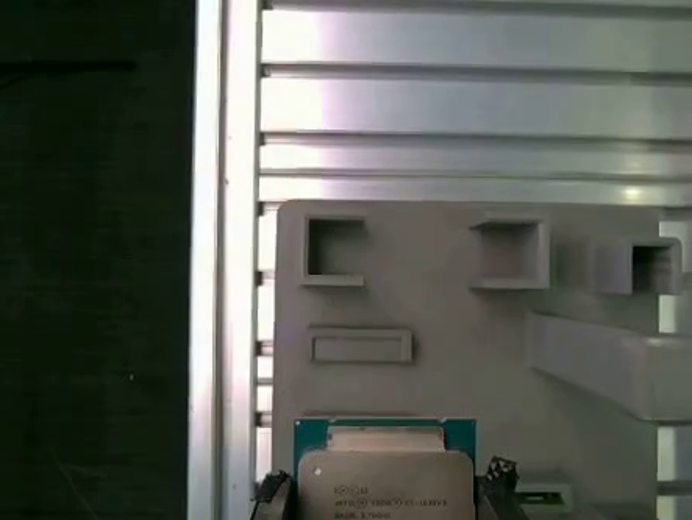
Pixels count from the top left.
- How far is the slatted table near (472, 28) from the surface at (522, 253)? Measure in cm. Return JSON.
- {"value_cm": 13.5}
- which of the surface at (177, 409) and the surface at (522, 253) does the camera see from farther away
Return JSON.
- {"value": "surface at (177, 409)"}
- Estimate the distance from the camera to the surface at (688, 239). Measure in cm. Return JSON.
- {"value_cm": 36.0}
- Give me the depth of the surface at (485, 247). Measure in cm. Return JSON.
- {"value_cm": 35.0}
